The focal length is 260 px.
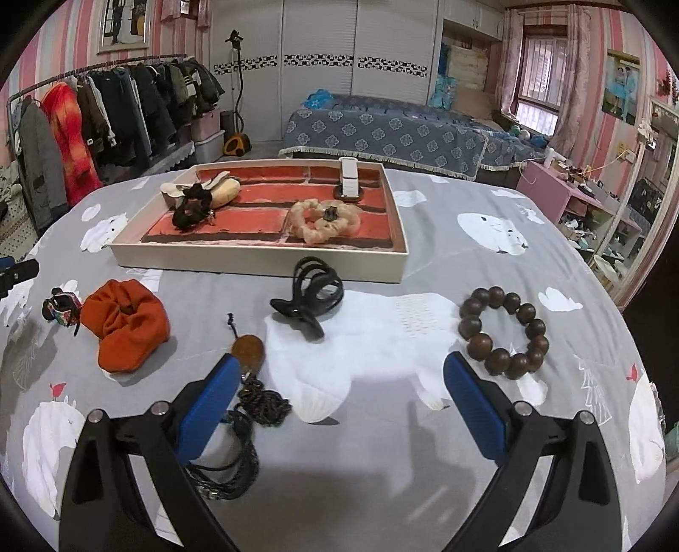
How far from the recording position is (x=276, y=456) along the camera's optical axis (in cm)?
12.4

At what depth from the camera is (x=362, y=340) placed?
188 millimetres

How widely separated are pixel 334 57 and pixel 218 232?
3.413 metres

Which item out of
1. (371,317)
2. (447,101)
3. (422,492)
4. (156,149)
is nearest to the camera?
(422,492)

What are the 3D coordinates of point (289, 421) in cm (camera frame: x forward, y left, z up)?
(14.2, 3.1, -8.7)

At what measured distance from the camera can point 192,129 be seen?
2.109 m

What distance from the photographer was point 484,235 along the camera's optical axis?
29.9 cm

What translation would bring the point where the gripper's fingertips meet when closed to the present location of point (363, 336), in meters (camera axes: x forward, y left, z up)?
(0.061, -0.016, -0.007)

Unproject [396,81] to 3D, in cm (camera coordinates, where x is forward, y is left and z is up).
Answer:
(258.4, -70.9, 250.8)

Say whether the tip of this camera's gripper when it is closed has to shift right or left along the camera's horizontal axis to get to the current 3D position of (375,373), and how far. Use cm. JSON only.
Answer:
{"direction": "right", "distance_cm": 2.3}

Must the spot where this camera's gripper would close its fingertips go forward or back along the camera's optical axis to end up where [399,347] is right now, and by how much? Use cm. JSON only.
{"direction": "forward", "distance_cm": 5.5}

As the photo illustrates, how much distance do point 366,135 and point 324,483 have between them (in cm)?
160.8

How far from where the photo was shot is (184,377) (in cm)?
15.5

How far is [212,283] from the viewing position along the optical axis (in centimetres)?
22.3

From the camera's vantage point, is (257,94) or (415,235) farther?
(257,94)

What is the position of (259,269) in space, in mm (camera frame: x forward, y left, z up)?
(228, 73, 8)

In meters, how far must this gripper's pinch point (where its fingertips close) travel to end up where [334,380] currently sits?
0.047

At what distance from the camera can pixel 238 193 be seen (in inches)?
14.09

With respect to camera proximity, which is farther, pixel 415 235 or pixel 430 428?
pixel 415 235

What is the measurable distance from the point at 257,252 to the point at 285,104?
11.431ft

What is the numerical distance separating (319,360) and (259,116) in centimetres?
365.0

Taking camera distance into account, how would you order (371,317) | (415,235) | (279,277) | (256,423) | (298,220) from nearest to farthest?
(256,423) < (371,317) < (279,277) < (298,220) < (415,235)

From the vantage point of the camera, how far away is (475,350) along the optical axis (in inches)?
6.87

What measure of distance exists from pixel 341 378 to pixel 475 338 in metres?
0.106

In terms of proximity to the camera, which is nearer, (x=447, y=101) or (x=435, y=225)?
(x=435, y=225)

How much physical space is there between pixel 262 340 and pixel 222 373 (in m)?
0.095

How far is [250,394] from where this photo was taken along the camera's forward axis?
14.4 centimetres
